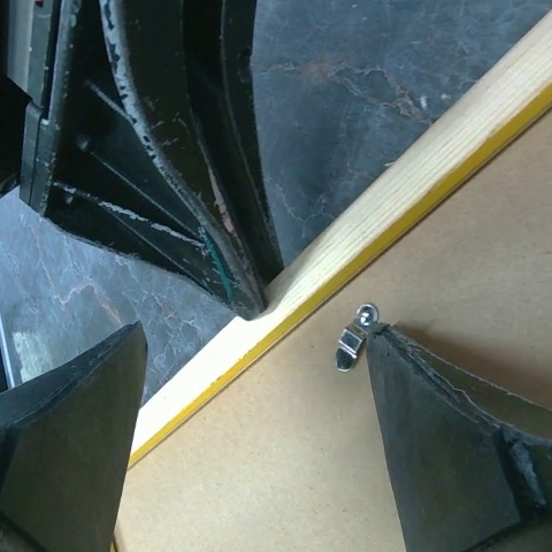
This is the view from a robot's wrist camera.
how much distance between gripper fingers and the small metal clip
Answer:
3.6cm
